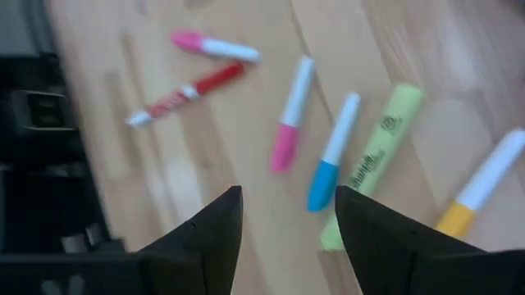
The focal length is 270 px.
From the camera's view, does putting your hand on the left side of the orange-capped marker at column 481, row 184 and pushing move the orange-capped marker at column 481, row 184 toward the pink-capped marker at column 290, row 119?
No.
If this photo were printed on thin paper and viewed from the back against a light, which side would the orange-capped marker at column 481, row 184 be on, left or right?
Left.
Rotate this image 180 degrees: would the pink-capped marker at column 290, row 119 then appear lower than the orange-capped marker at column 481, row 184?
Yes.
